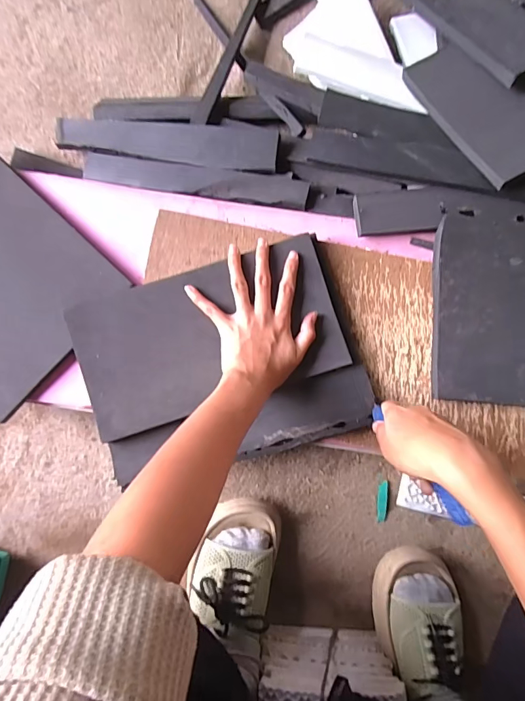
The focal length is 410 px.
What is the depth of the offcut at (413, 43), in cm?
50.9
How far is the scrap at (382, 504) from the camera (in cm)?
53.0
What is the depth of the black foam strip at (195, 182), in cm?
51.2
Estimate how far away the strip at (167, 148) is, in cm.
50.7
